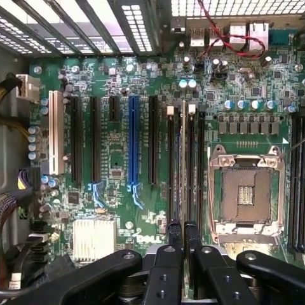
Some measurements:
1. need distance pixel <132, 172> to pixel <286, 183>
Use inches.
6.2 in
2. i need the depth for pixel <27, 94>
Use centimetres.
25.0 cm
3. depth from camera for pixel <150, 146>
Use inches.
10.2 in
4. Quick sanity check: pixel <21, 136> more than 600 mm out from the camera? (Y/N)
N
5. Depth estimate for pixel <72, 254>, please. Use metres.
0.275 m
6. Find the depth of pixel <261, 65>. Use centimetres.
24.8 cm
